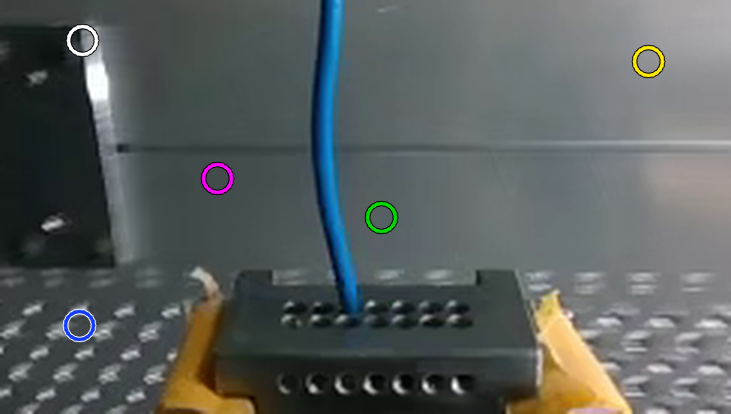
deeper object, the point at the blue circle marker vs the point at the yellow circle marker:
the point at the blue circle marker
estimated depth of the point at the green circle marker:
0.358 m
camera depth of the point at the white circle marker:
0.341 m
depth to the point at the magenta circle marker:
0.359 m
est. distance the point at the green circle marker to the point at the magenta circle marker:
0.068 m
